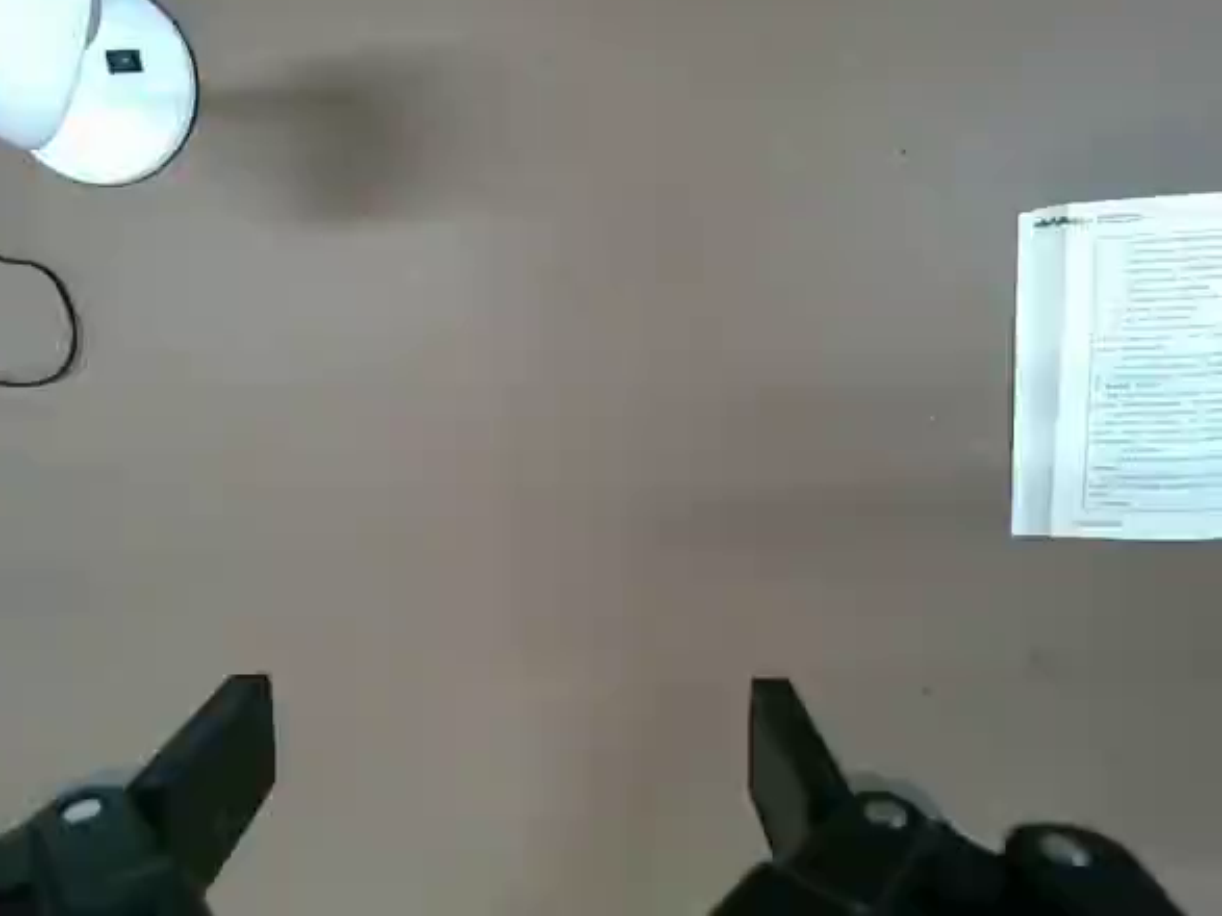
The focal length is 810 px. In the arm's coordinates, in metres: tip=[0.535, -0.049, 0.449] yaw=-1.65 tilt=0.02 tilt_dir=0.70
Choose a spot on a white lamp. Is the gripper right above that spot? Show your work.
White lamp: pixel (53, 57)
Spot straight below the gripper: (568, 428)
Offset right in the picture ≈ -0.195 m
Offset up in the picture ≈ 0.178 m
Picture right, in the arm's axes = (cos(yaw), sin(yaw)) = (cos(-1.65), sin(-1.65)) = (-0.079, -0.997)
Picture up, in the arm's axes = (-sin(yaw), cos(yaw)) = (0.997, -0.079)
Move = offset right × picture right + offset up × picture up = -0.195 × (-0.079, -0.997) + 0.178 × (0.997, -0.079) = (0.193, 0.180) m
Target = tip + move = (0.535, -0.049) + (0.193, 0.180) = (0.728, 0.131) m
Length of the move = √(0.193² + 0.180²) = 0.264 m
Lined up (within 0.02 m)? 0.264 ≥ 0.02, so no
